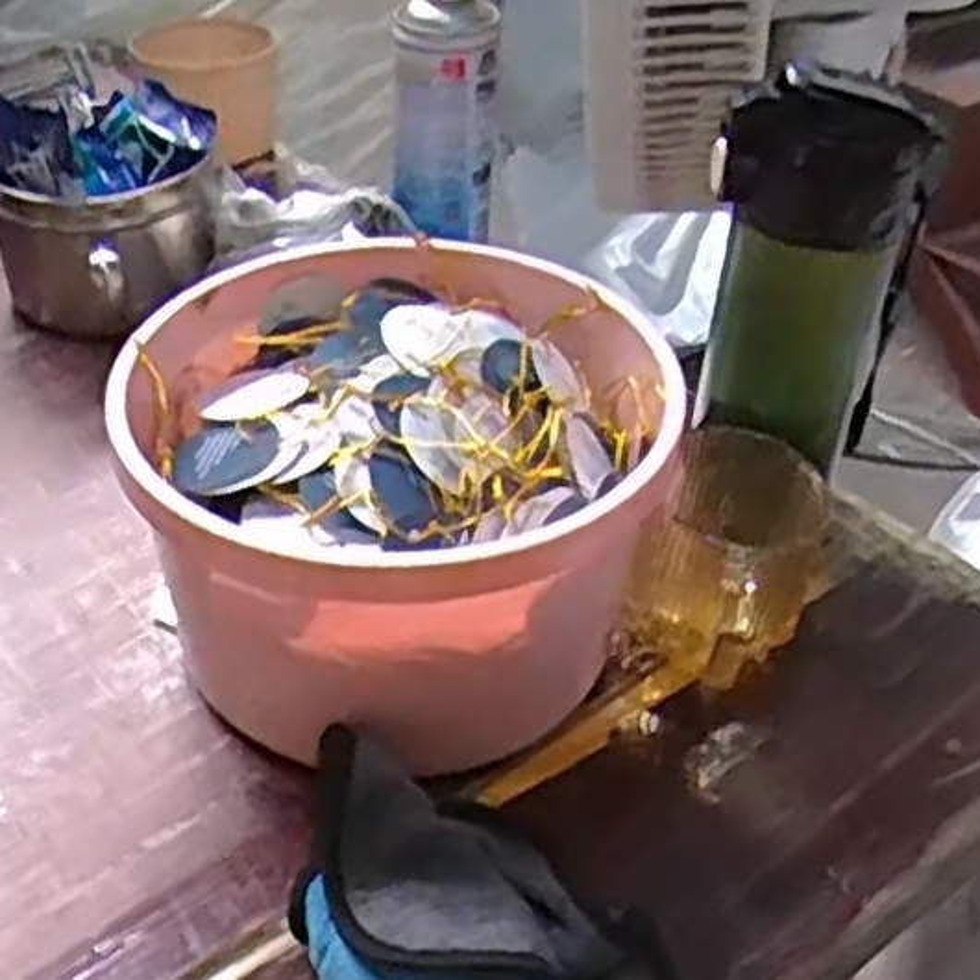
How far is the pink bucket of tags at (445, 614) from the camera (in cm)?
54.5
